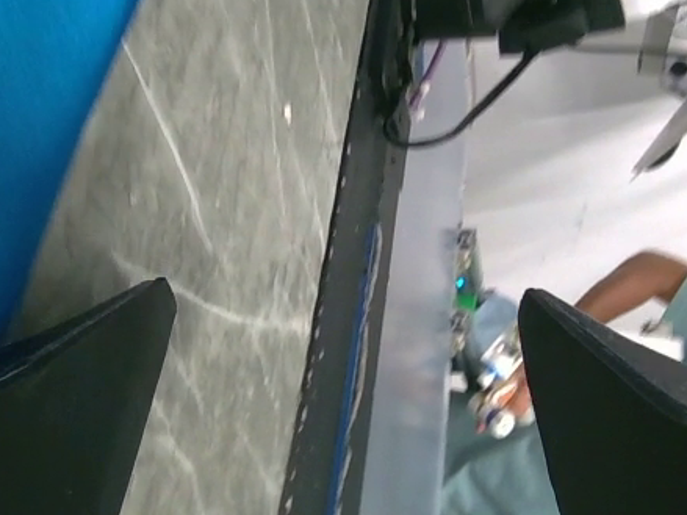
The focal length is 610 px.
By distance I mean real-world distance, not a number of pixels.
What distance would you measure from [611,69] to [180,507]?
41.99 inches

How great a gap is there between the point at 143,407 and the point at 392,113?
29.7cm

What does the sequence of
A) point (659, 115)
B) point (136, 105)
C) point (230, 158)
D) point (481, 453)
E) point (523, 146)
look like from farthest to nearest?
point (523, 146)
point (659, 115)
point (481, 453)
point (230, 158)
point (136, 105)

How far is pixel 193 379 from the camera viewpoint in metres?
0.19

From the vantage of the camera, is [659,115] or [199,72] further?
[659,115]

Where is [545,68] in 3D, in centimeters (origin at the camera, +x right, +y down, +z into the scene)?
(35.7, -33.5, 105.4)

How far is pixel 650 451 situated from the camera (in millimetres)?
80

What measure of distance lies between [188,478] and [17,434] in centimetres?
11.1

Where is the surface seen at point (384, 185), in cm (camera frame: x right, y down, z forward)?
(2.7, -4.7, 40.0)

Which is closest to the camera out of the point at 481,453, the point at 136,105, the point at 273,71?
the point at 136,105

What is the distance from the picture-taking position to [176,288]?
180 millimetres

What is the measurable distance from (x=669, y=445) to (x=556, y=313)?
4.9 cm

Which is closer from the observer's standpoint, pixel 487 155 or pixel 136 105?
pixel 136 105

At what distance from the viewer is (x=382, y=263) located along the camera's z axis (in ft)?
1.32

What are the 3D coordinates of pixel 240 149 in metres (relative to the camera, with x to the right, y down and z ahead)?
(-0.036, -0.038, 0.215)

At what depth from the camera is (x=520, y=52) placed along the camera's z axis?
0.40 m

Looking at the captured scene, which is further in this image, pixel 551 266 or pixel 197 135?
pixel 551 266

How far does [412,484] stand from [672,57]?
0.65m

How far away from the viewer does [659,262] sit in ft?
3.59

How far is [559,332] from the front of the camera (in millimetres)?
118

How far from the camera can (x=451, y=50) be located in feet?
2.42

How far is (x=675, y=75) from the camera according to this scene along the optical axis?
822mm

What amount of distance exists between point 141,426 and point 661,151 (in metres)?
0.96
